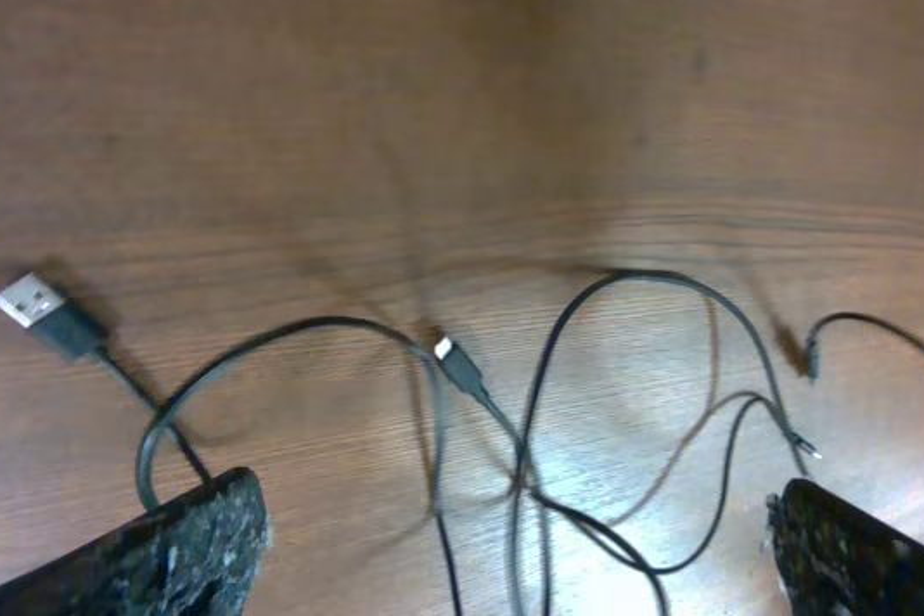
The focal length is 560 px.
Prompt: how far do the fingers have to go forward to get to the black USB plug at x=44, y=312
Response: 7.8 centimeters

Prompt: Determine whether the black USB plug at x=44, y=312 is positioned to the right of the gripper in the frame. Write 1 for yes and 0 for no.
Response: 0

